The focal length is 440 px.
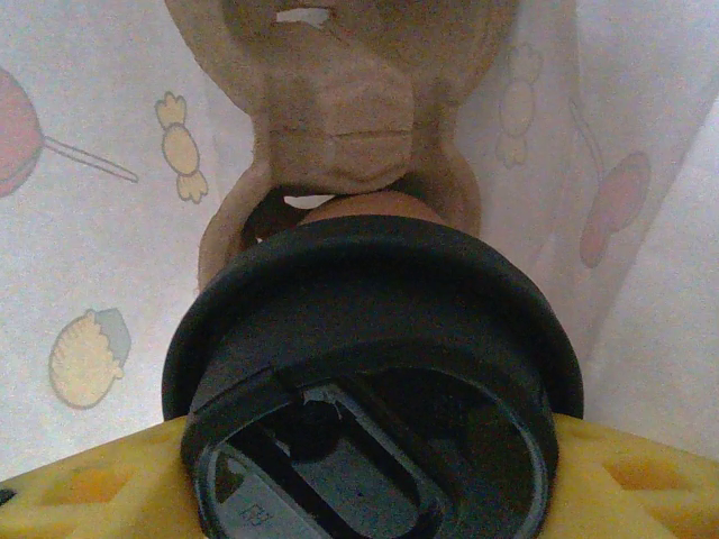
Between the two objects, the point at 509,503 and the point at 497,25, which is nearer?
the point at 509,503

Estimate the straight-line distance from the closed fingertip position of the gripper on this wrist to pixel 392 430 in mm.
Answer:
26

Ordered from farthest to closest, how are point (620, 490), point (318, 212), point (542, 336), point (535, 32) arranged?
point (535, 32) > point (318, 212) > point (542, 336) > point (620, 490)

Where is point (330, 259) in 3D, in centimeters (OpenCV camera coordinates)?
(-0.6, -0.2, 7.7)

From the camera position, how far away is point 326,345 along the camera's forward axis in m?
0.064

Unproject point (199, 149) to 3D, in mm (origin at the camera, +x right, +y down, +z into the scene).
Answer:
(-69, -50, 184)

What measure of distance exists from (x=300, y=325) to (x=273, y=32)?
3.35 inches

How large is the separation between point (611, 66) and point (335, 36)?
0.339 feet

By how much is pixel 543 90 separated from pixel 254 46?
0.361 feet

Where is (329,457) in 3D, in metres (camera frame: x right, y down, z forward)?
(-0.005, 0.031, 0.072)

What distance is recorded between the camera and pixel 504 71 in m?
0.160

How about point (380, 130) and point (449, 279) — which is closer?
point (449, 279)

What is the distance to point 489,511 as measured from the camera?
77 millimetres

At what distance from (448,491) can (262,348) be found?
0.132 feet

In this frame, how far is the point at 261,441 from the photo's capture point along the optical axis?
0.070m

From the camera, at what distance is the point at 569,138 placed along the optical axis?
169 millimetres

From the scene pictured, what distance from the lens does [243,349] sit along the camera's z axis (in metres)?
0.073

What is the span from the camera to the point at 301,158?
0.381ft

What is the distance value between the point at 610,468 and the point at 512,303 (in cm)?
3.0

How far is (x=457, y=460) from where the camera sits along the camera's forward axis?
0.240 ft

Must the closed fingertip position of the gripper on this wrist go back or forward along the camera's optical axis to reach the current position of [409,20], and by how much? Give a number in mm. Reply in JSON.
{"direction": "forward", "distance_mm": 30}

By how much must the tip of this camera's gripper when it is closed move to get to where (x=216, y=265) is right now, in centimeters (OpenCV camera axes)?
(-4.1, -3.7, 2.5)

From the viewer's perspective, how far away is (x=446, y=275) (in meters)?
0.078

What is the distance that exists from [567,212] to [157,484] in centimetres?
17.3

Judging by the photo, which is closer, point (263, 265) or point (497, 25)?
point (263, 265)

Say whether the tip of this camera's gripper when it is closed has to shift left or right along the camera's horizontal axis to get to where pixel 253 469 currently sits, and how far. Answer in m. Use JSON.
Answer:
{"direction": "left", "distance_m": 0.019}

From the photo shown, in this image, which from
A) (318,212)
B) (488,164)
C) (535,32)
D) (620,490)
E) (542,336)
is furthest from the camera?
(488,164)
